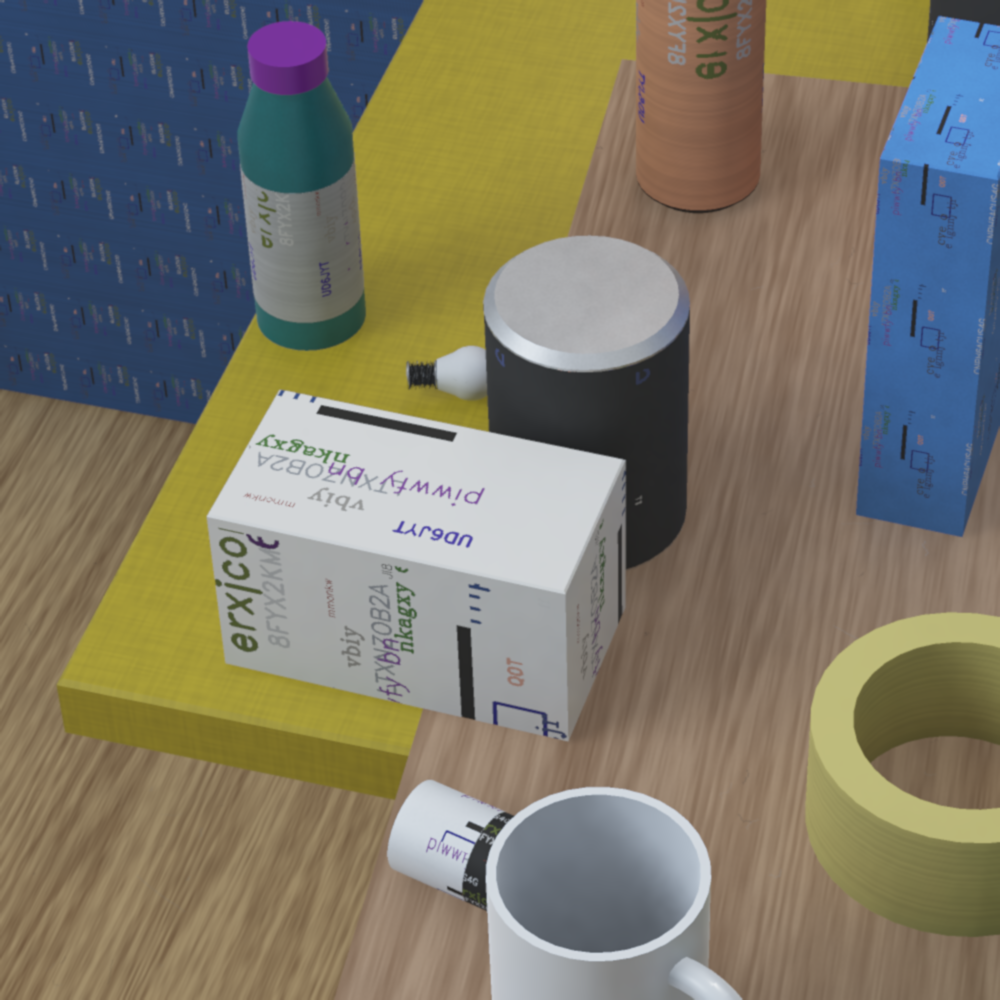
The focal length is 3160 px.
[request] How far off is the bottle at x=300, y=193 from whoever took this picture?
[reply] 48.2 inches
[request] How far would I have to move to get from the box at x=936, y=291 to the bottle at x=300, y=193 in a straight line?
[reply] 10.3 inches
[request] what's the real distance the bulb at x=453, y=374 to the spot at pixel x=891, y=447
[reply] 7.1 inches
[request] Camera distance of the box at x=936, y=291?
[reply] 43.9 inches
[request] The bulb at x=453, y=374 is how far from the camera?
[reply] 48.9 inches
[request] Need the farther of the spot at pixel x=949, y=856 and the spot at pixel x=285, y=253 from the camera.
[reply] the spot at pixel x=285, y=253
